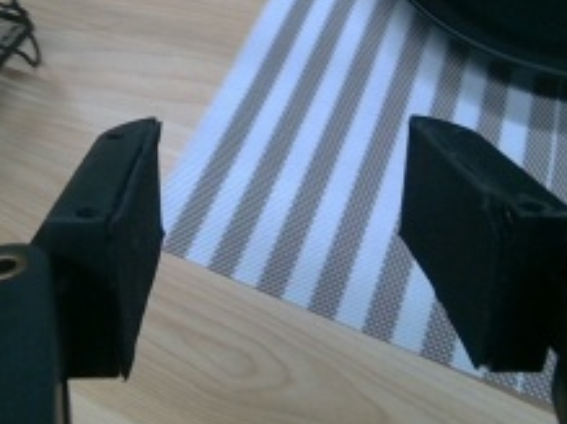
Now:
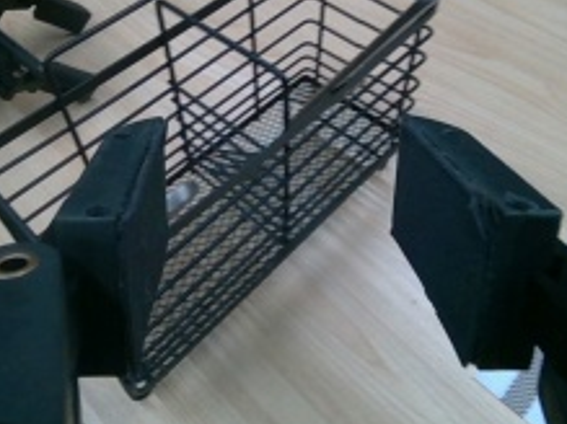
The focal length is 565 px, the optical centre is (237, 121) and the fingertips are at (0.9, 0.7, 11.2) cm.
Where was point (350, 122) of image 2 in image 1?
out of view
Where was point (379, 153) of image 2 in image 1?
[5, 45]
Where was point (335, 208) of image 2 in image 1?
out of view
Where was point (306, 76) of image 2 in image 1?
out of view
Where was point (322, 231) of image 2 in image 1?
out of view
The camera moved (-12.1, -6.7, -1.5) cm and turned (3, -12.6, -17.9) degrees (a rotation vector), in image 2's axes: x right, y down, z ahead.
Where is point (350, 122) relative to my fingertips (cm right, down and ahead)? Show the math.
Match in image 1: out of view, so can't triangulate
Estimated depth ≈ 35.1 cm
Right of the camera = (x - centre x) · depth / focal length = (350 - 237) · 35.1 / 565 = 7.0 cm
Down from the camera = (y - centre y) · depth / focal length = (122 - 121) · 35.1 / 565 = 0.1 cm
From the fingertips = (right, down, depth) - fingertips = (7.0, 0.1, 35.1) - (0.9, 0.7, 11.2) = (6.1, -0.6, 23.9) cm
Between the fingers? no
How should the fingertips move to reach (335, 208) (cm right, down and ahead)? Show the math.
Match in image 1: out of view, so can't triangulate
Estimated depth ≈ 32.1 cm
Right of the camera = (x - centre x) · depth / focal length = (335 - 237) · 32.1 / 565 = 5.6 cm
Down from the camera = (y - centre y) · depth / focal length = (208 - 121) · 32.1 / 565 = 4.9 cm
From the fingertips = (right, down, depth) - fingertips = (5.6, 4.9, 32.1) - (0.9, 0.7, 11.2) = (4.7, 4.2, 20.9) cm
Between the fingers? no
